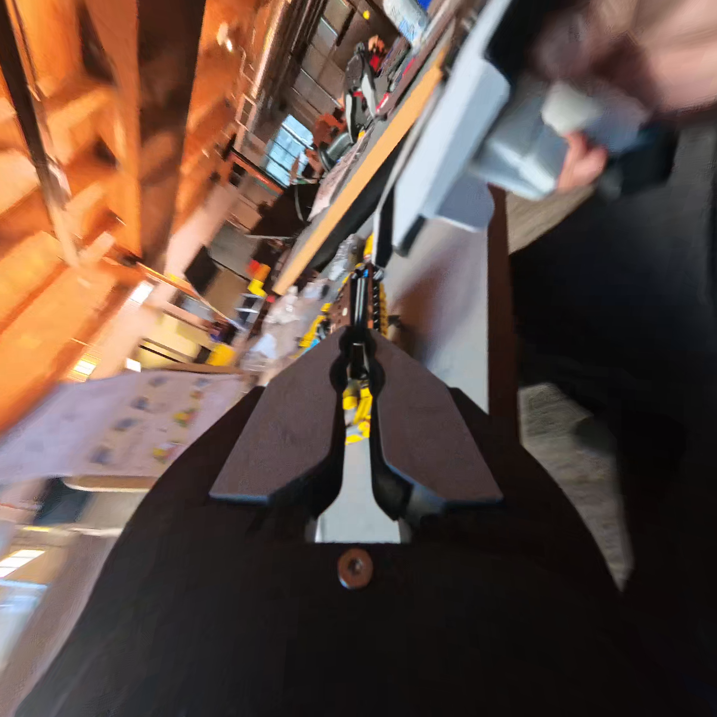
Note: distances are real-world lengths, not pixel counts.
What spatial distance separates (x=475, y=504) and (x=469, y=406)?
0.101 ft

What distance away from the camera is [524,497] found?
0.064 meters

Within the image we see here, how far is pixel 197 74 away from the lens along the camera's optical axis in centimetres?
444.4

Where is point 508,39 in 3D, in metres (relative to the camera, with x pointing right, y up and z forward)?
(0.049, 0.104, 0.098)

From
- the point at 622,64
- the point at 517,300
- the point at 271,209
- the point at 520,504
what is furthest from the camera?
the point at 271,209

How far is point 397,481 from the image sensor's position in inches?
2.70

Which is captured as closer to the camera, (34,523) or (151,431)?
(151,431)

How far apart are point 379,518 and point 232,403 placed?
53.8 cm

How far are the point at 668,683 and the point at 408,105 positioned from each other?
26.92 inches

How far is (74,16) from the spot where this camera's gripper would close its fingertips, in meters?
5.303

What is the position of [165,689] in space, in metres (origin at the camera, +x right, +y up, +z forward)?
(-0.025, -0.042, 0.038)

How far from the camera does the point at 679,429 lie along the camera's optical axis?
23.8cm

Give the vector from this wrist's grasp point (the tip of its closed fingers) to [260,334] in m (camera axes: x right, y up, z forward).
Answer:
(-0.211, 0.036, 0.494)

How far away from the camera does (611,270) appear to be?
26.1cm

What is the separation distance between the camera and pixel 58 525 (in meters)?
1.214

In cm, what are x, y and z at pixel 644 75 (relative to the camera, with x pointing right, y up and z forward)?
(13.2, 13.1, 13.9)

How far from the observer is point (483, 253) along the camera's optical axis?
25.6cm

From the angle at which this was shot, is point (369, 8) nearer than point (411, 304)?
No

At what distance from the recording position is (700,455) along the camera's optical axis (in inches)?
6.95

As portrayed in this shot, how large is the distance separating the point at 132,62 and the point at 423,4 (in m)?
3.843

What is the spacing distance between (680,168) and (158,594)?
1.277 ft

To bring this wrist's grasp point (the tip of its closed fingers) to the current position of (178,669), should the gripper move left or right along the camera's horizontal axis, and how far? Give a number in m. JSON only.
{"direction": "left", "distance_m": 0.024}

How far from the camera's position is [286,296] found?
2.616 ft

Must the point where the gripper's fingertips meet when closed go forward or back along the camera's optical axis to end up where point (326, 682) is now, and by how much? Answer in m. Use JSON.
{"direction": "back", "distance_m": 0.113}

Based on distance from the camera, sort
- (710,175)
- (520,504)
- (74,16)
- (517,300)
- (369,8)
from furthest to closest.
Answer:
(369,8)
(74,16)
(517,300)
(710,175)
(520,504)

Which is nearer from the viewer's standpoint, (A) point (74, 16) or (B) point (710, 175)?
(B) point (710, 175)

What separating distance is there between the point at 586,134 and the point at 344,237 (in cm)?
71.5
